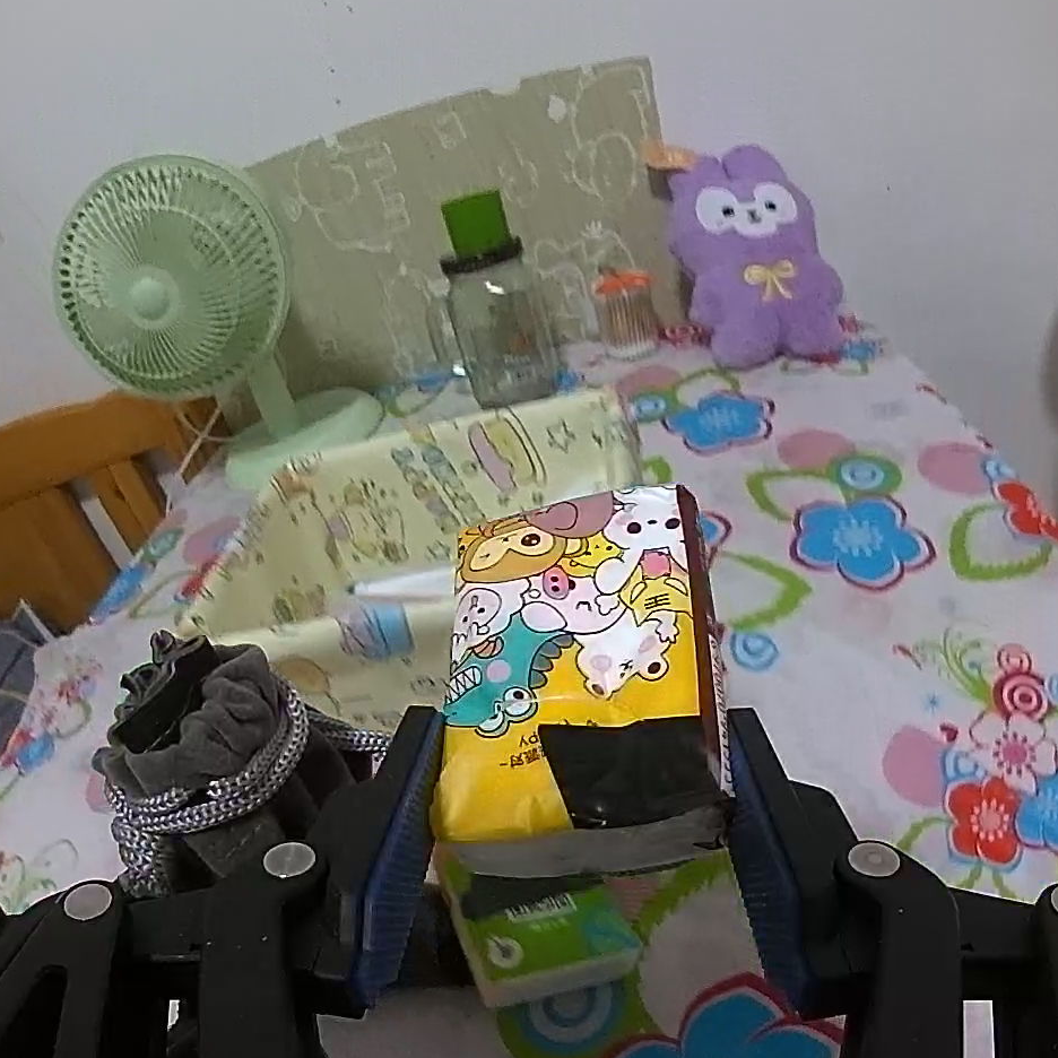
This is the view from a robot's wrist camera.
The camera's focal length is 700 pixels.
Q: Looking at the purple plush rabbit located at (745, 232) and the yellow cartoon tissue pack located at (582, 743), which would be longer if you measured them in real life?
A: the purple plush rabbit
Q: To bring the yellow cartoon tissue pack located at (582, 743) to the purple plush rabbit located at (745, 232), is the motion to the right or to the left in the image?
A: right
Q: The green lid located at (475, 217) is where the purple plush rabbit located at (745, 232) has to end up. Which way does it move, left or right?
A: left
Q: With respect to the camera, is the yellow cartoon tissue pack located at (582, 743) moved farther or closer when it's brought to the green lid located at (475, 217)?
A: farther
